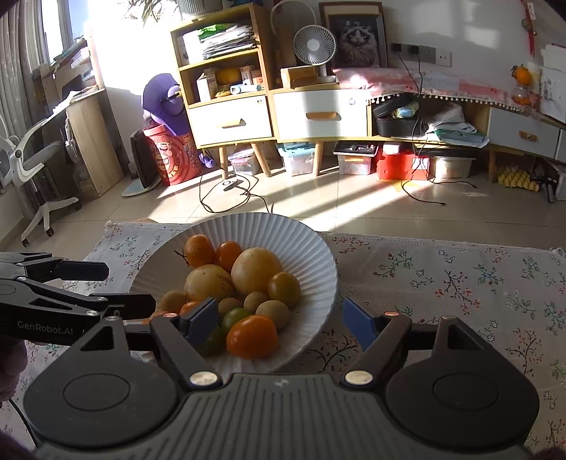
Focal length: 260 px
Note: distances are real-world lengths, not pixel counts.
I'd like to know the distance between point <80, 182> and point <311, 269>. About 190 cm.
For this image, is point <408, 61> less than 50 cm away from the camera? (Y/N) N.
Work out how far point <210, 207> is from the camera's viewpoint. About 108 cm.
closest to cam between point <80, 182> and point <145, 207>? Point <145, 207>.
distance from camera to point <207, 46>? About 81 cm.
